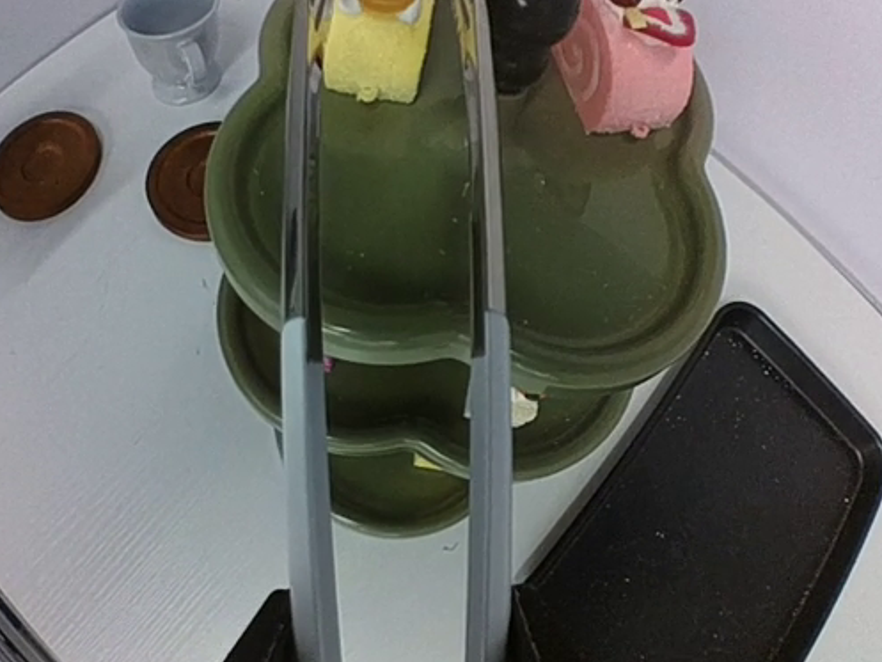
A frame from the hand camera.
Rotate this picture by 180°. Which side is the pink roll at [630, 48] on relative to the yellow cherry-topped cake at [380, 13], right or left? Left
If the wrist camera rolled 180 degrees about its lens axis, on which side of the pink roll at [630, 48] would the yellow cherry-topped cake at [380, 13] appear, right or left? Right
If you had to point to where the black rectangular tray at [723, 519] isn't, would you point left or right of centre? Left
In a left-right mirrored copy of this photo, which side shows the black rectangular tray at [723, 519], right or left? Left
